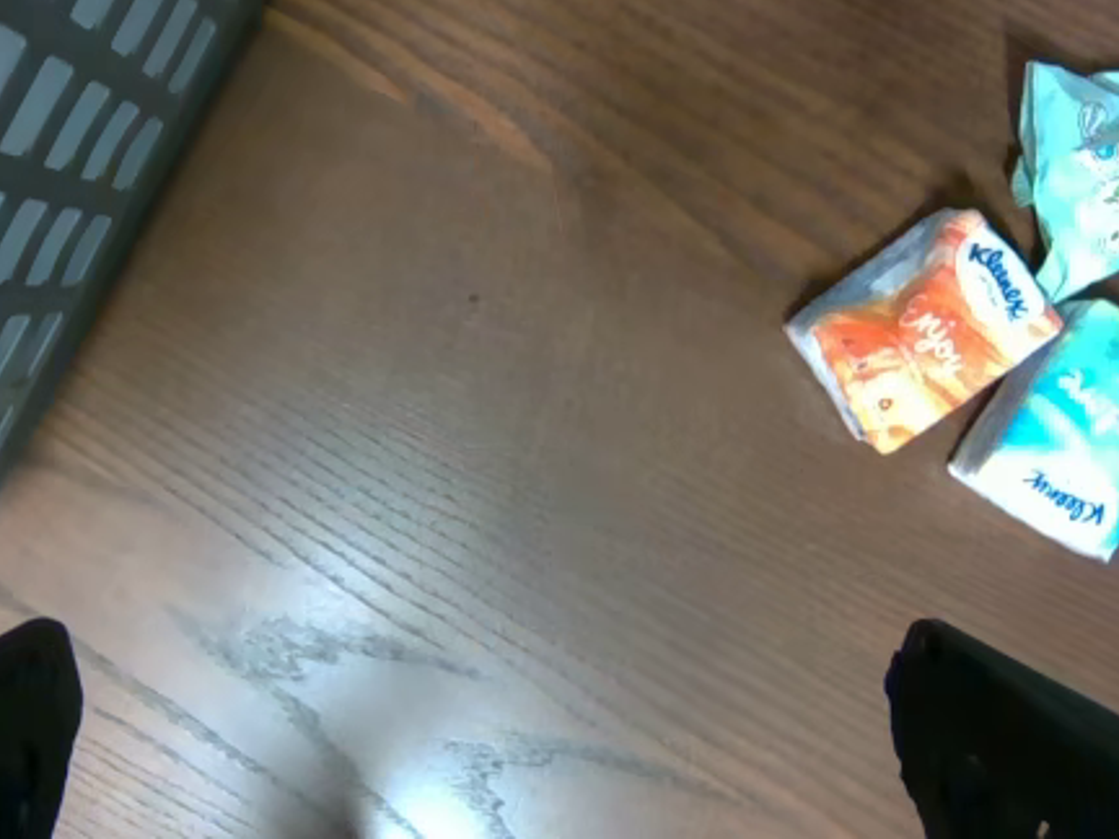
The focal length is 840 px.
> Please estimate how far the teal Kleenex pack near (1086, 425) lies from the orange packet near (938, 317).
6.1cm.
> How wide should I open the fingers to get around the orange packet?
7.5cm.
